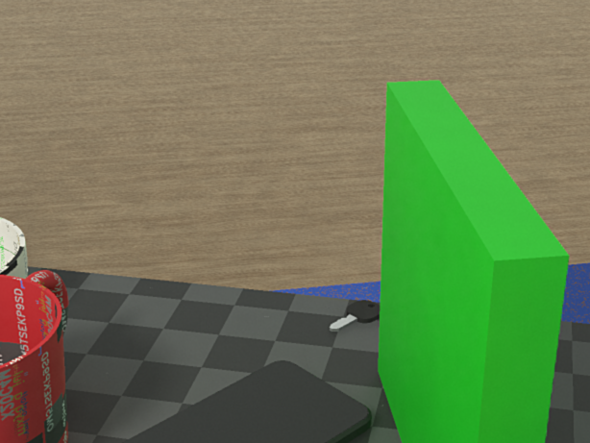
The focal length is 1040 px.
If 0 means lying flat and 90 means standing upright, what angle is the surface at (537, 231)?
0 degrees
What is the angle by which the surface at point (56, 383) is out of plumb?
4 degrees
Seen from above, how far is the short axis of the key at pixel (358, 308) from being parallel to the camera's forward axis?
43 degrees
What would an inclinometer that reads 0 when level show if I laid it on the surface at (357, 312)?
2 degrees
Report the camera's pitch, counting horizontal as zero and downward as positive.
27 degrees
